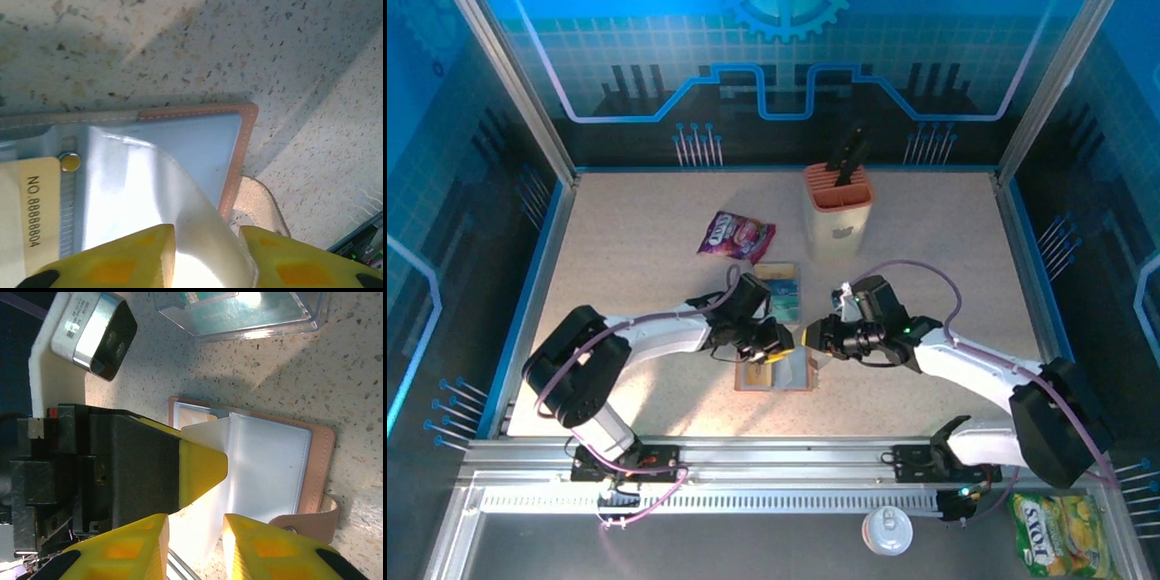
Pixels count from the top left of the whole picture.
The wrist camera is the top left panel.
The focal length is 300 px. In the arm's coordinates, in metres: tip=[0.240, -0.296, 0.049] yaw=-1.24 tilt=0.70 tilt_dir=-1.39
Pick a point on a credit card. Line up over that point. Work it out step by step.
Credit card: at (1, 216)
Where the gripper would land: (206, 241)
Error right in the image ≈ -0.046 m
Error up in the image ≈ 0.019 m
Image right, in the arm's axes = (cos(yaw), sin(yaw)) = (cos(-1.24), sin(-1.24)) = (0.325, -0.946)
Image up, in the arm's axes = (-sin(yaw), cos(yaw)) = (0.946, 0.325)
Move = error right × image right + error up × image up = -0.046 × (0.325, -0.946) + 0.019 × (0.946, 0.325) = (0.003, 0.050) m
Target = tip + move = (0.240, -0.296) + (0.003, 0.050) = (0.243, -0.246) m
Distance to move = √(0.003² + 0.050²) = 0.050 m
Lined up before the move (within 0.02 m)? 0.050 ≥ 0.02, so no
